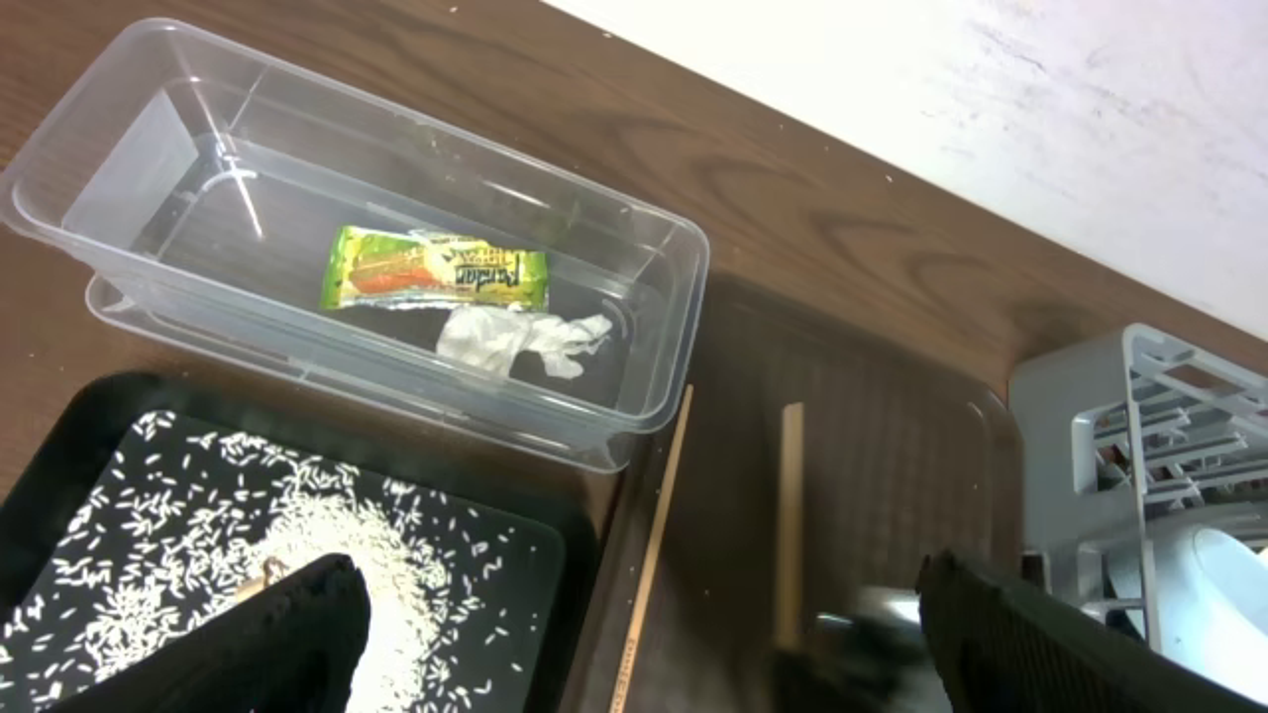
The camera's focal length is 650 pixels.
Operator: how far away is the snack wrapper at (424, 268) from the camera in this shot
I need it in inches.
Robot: 16.1 in
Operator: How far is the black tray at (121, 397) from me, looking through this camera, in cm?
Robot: 34.4 cm
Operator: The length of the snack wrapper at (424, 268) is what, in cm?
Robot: 13.1 cm
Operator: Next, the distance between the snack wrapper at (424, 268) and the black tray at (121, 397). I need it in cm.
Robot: 17.6 cm
